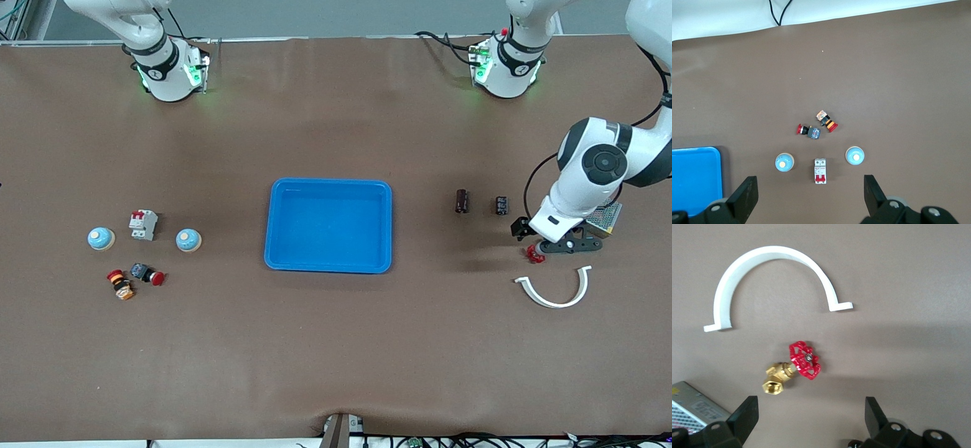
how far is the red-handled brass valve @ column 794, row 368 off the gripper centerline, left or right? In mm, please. 25 millimetres left
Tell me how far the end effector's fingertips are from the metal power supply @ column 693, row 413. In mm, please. 192 millimetres
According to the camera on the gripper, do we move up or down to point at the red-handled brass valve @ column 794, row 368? up
